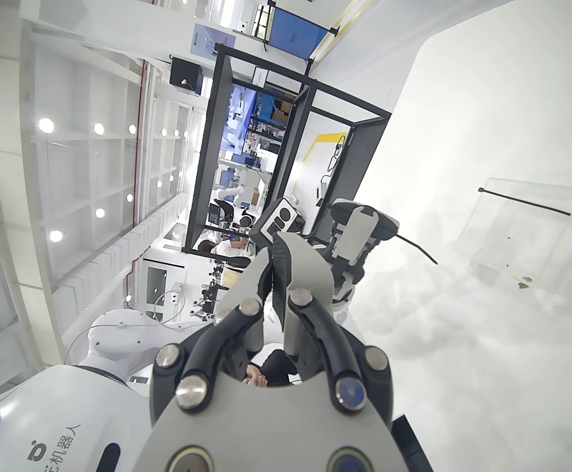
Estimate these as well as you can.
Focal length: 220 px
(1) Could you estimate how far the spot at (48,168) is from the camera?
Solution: Somewhere near 2309 millimeters.
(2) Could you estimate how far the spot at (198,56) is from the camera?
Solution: Somewhere near 2393 millimeters.
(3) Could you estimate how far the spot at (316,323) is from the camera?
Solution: Somewhere near 75 millimeters.
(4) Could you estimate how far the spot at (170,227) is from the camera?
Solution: Somewhere near 4841 millimeters.
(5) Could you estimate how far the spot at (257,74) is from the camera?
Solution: Somewhere near 2223 millimeters.
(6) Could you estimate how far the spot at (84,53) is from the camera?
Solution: Somewhere near 2382 millimeters.
